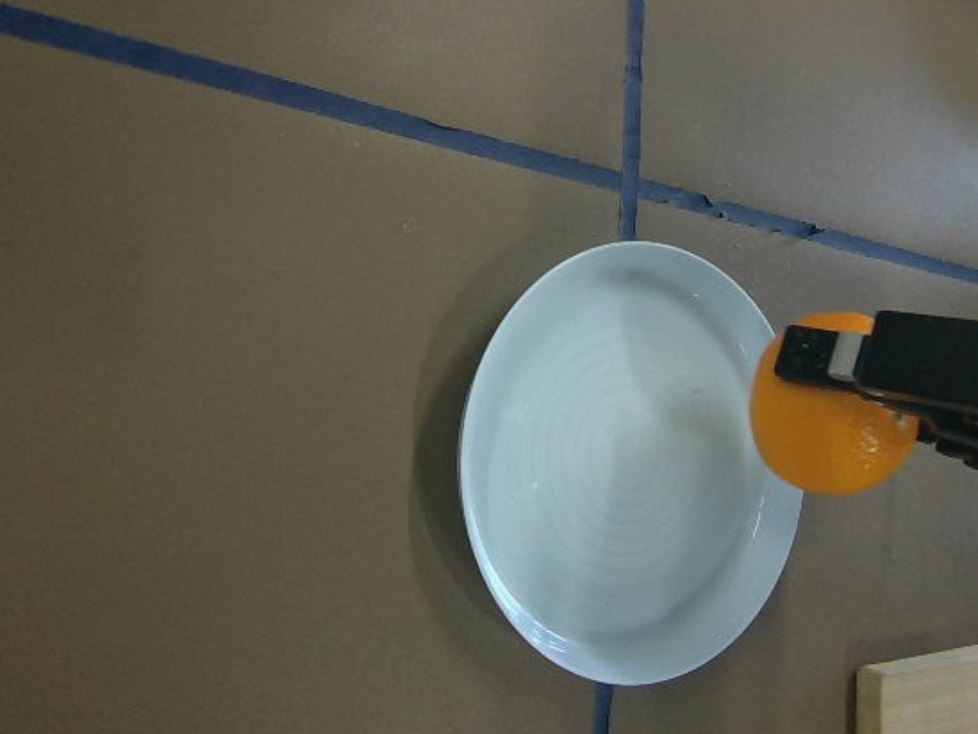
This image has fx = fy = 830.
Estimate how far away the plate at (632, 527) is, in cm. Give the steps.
Real size ~ 18.9 cm
Edges: (588, 252), (663, 679)
Size in pixels = sqrt((663 - 588)**2 + (679 - 252)**2) = 434 px
Depth = focal length * real size / size in pixels = 830 * 18.9 / 434 = 36.1 cm
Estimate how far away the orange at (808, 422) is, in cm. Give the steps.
Real size ~ 6.2 cm
Edges: (753, 387), (889, 474)
Size in pixels = sqrt((889 - 753)**2 + (474 - 387)**2) = 161 px
Depth = focal length * real size / size in pixels = 830 * 6.2 / 161 = 32.0 cm
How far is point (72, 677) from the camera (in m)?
0.256
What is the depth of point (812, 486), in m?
0.334
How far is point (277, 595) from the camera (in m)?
0.292
